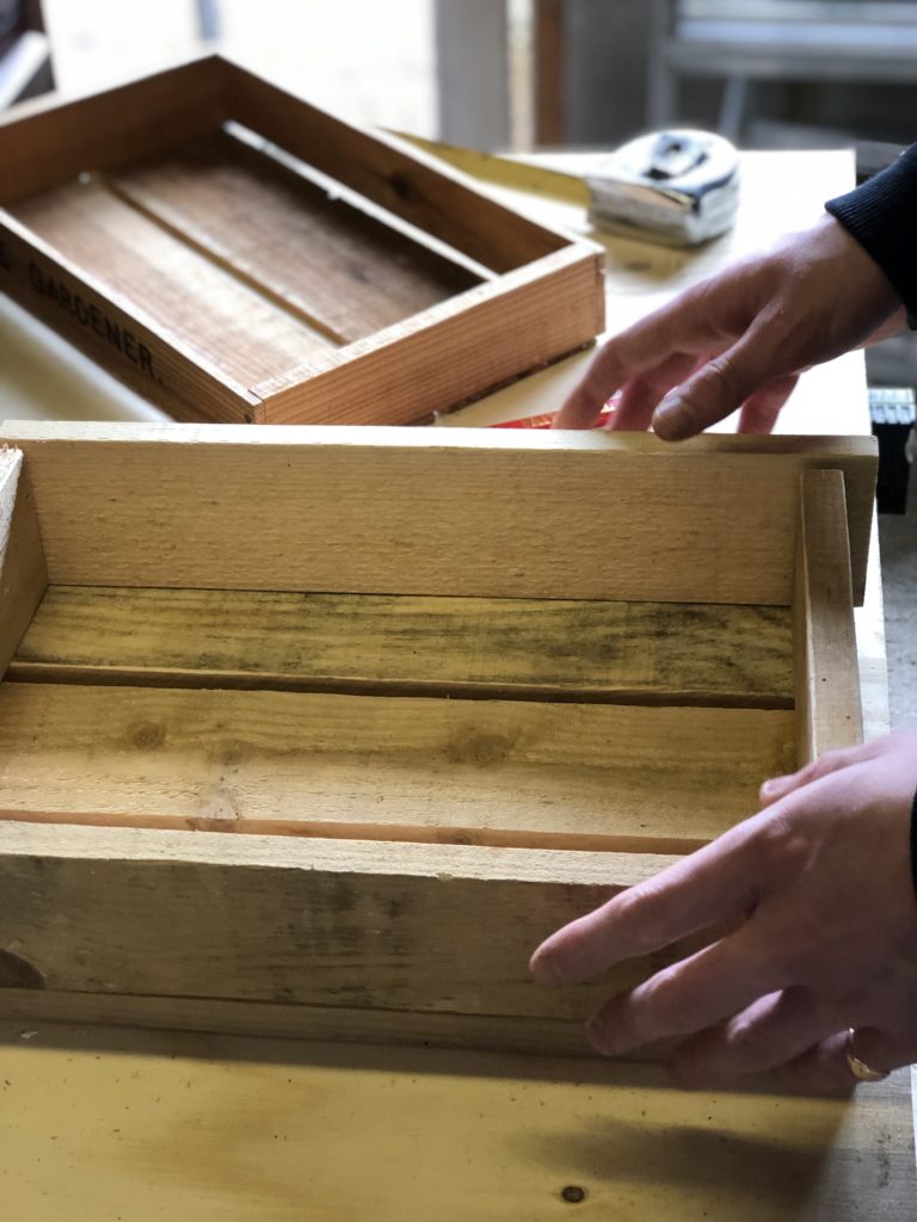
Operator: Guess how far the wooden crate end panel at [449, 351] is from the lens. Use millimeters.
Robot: 1085 mm.
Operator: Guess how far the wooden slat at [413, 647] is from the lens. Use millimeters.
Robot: 960 mm.
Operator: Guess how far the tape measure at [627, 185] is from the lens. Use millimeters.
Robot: 1238 mm.
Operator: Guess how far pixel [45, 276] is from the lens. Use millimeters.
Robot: 1176 mm.
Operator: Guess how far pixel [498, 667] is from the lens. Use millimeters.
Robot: 946 mm.
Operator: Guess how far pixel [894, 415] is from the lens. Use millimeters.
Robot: 1083 mm.
